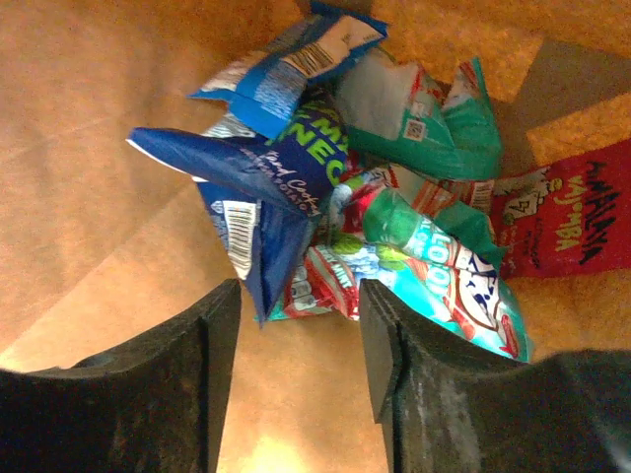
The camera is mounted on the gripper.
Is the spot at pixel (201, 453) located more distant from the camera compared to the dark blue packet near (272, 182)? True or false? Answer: False.
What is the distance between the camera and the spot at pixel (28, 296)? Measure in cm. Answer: 14.0
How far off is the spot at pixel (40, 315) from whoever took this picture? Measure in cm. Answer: 14.6
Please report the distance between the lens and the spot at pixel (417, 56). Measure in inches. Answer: 10.2
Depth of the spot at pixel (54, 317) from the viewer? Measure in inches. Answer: 5.9
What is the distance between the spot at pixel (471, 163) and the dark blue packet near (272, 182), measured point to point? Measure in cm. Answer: 14.9
